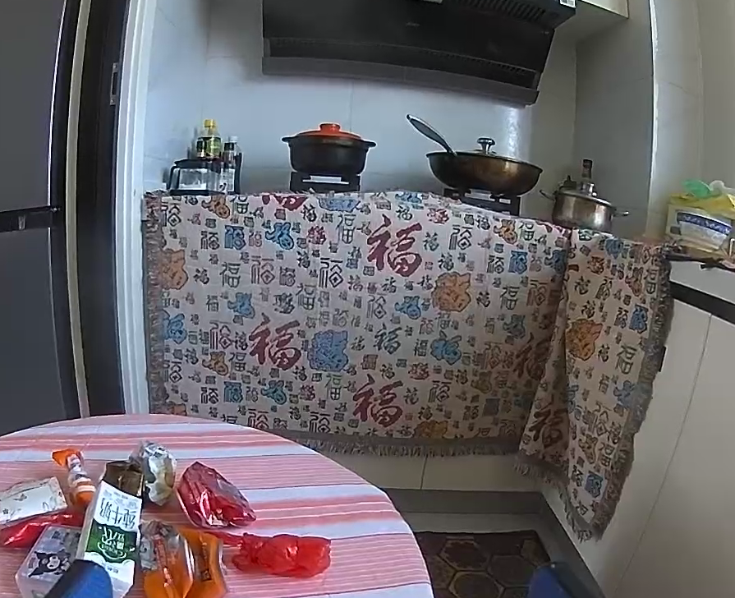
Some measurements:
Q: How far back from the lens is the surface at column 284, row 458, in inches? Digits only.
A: 26.3
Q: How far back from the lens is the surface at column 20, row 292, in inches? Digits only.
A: 39.7
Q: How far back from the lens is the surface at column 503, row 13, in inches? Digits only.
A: 55.4
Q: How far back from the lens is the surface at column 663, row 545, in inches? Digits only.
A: 29.0
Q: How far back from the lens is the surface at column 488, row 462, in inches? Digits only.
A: 49.8
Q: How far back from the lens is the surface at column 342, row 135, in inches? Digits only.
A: 52.4
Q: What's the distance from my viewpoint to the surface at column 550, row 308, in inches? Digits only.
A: 46.5
